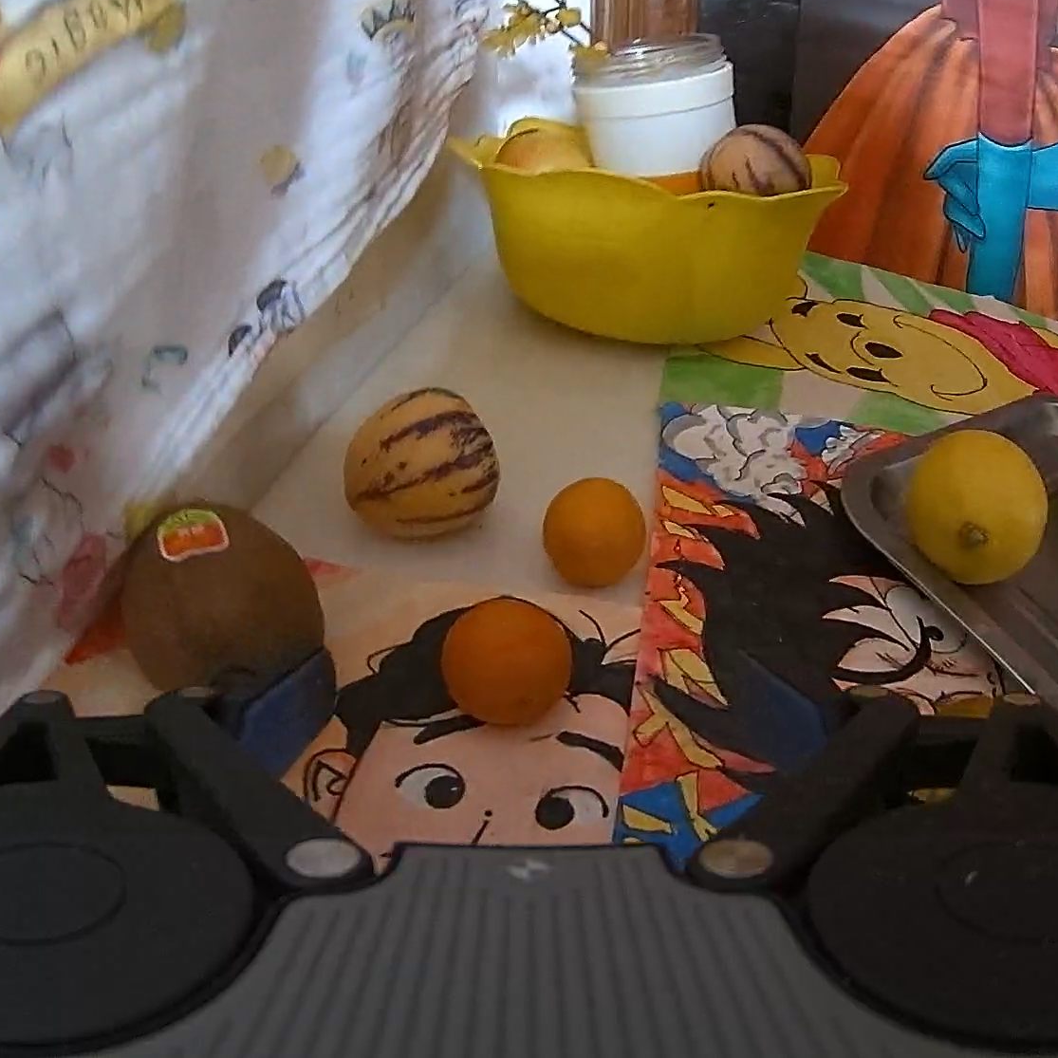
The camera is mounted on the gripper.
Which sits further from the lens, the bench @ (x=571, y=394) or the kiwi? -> The bench.
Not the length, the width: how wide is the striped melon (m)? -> About 0.051 m.
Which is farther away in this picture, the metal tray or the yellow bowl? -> The yellow bowl.
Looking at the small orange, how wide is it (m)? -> About 0.035 m.
